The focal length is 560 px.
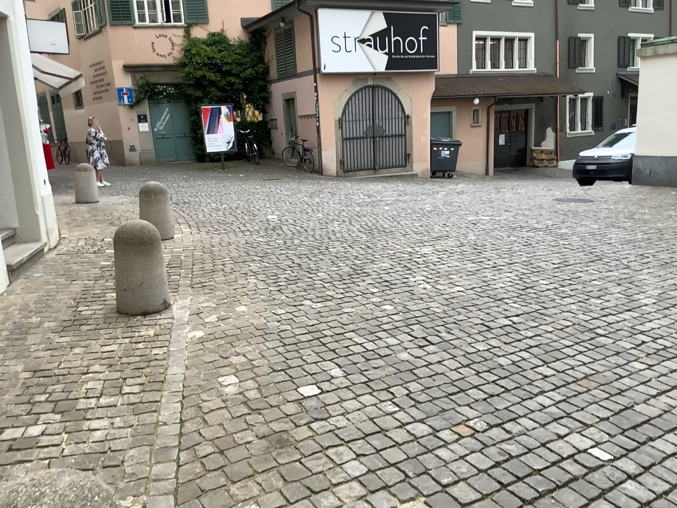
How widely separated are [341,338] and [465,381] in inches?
35.3

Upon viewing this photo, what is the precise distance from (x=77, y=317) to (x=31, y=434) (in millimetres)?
1630

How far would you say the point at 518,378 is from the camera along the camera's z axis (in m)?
3.15

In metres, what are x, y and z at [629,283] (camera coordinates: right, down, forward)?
(2.62, 0.25, 4.97)

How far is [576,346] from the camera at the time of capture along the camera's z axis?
3596mm

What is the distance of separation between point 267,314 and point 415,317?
1076 mm

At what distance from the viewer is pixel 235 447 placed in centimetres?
247

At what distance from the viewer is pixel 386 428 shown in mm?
2615

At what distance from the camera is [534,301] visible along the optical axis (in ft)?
14.6

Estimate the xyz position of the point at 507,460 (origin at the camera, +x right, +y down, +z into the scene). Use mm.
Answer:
(742, 873, 2385)

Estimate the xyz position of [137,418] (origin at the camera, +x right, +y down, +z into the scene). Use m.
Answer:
(-0.95, 0.79, 2.73)

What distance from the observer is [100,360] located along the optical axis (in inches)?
133

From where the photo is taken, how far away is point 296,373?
3.18 meters

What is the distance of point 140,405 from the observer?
286cm

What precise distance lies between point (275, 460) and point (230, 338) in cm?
141

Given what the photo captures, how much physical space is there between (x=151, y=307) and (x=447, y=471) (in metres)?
2.70

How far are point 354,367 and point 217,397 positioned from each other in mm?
802

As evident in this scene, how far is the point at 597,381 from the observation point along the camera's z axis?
3131 mm
